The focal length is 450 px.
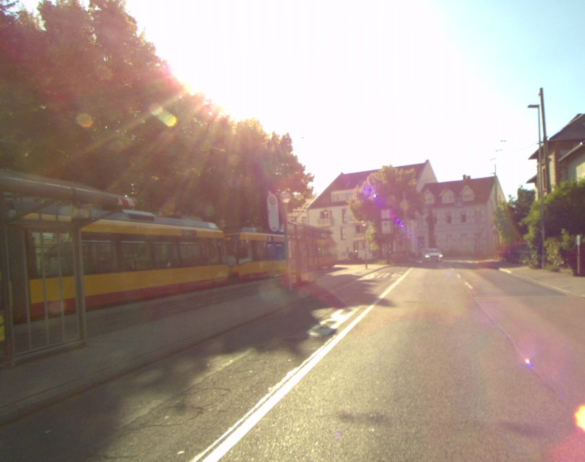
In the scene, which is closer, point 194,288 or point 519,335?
point 519,335

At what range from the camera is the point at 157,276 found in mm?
19216

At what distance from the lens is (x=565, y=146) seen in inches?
1128

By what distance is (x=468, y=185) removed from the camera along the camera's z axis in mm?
68705

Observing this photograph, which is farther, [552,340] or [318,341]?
[318,341]

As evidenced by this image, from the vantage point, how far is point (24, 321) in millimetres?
8006

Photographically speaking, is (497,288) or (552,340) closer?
(552,340)

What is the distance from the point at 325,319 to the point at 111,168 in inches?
691

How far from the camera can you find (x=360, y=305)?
13.5m

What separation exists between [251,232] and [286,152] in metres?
14.7

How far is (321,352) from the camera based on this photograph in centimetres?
757

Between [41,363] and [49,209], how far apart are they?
99.4 inches

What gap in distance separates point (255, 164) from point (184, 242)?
16.7 meters

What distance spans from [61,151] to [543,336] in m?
21.4

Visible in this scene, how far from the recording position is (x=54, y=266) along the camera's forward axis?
8.44 m

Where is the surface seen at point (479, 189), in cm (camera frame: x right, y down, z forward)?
(3057, -701, 6987)

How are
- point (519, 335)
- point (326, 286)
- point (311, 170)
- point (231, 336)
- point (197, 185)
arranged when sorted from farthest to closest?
point (311, 170) > point (197, 185) > point (326, 286) > point (231, 336) > point (519, 335)

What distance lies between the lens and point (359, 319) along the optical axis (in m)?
10.7

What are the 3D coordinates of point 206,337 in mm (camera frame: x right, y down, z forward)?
(-1528, 2114, 9759)

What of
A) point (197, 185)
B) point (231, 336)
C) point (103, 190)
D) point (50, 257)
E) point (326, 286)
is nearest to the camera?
point (50, 257)

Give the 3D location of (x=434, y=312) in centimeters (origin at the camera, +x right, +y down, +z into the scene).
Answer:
(353, 203, 1080)

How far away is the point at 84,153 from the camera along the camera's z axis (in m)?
24.1

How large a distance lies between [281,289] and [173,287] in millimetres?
4230
